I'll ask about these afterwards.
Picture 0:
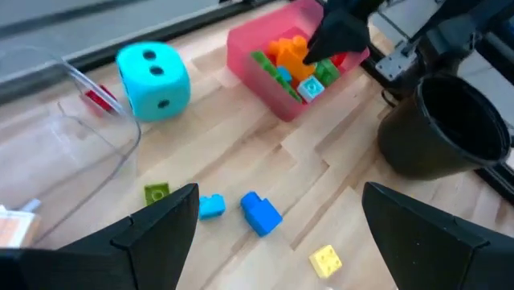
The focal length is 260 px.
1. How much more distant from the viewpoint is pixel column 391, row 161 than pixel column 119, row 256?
Approx. 42.7 cm.
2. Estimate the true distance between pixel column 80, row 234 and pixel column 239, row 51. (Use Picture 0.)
Approx. 34.1 cm.
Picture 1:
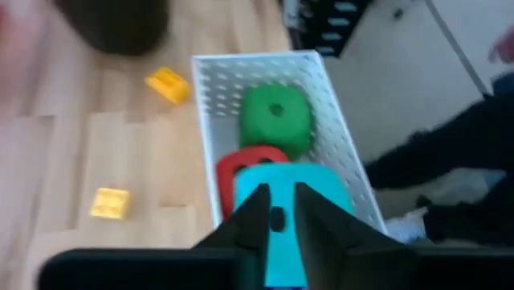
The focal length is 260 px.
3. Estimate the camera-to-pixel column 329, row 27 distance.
Approx. 61.7 cm.
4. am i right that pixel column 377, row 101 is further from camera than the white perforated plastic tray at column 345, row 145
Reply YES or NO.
YES.
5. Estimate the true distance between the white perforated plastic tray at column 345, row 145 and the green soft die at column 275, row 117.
Approx. 8.6 cm.
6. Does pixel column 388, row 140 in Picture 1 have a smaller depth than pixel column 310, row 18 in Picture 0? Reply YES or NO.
NO.
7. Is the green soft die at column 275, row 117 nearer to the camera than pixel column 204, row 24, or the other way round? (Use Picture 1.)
The green soft die at column 275, row 117.
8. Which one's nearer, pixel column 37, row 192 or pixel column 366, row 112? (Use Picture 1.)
Pixel column 37, row 192.
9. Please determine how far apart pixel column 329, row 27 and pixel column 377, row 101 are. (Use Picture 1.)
Approx. 106.8 cm.
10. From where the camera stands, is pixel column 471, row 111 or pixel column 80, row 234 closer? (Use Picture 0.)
Pixel column 80, row 234.
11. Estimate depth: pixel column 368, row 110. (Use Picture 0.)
Approx. 54.9 cm.
